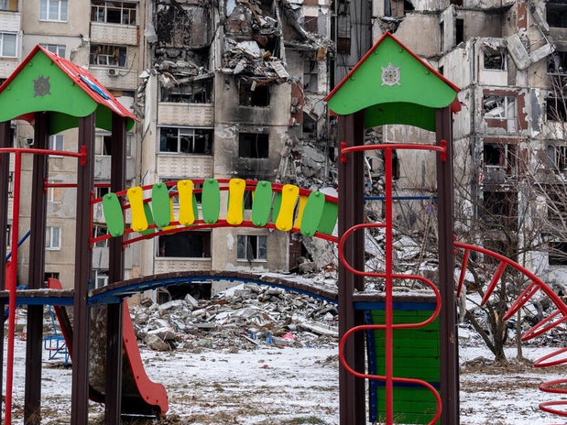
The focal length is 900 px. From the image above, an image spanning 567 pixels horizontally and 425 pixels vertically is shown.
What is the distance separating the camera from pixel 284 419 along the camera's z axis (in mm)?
14928

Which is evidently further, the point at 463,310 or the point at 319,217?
the point at 463,310

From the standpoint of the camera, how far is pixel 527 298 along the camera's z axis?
36.4 ft

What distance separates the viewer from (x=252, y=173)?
48146 mm

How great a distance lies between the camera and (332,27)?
189ft

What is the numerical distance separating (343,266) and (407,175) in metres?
42.0

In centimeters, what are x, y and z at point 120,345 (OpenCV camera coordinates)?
(-237, 193, 1311)

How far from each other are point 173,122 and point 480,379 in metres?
30.2

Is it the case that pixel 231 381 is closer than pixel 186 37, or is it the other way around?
pixel 231 381

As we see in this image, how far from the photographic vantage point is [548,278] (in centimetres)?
4365

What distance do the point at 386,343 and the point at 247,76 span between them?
38649mm

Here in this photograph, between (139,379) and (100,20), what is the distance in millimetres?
44422

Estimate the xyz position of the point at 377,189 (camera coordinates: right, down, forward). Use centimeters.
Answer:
(524, -130, 4979)

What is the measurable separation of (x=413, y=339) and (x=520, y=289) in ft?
55.1

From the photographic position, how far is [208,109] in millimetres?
48505

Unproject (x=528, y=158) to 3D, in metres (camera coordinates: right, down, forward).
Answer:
(9.28, -2.06, 33.85)

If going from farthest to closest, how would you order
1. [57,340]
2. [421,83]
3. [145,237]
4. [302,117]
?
[302,117]
[57,340]
[145,237]
[421,83]

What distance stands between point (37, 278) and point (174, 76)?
37834 millimetres

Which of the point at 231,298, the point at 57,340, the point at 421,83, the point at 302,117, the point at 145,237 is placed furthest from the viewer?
the point at 302,117

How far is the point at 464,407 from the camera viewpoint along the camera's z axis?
16.2 meters

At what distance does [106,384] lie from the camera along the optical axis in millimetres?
13056

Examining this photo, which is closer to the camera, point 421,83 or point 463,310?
point 421,83

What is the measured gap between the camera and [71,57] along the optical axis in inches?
2128
